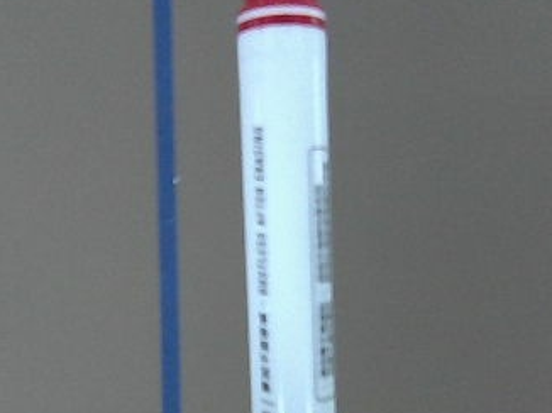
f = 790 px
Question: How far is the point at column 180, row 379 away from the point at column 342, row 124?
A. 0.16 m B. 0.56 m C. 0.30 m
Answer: A

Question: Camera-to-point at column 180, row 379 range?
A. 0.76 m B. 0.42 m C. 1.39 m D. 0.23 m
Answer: B

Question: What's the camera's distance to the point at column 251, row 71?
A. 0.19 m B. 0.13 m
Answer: B

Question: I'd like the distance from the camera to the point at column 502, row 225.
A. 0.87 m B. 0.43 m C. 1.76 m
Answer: B

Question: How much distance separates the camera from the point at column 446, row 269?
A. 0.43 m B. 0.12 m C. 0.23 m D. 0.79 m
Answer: A

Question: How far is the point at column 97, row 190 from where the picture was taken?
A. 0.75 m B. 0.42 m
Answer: B

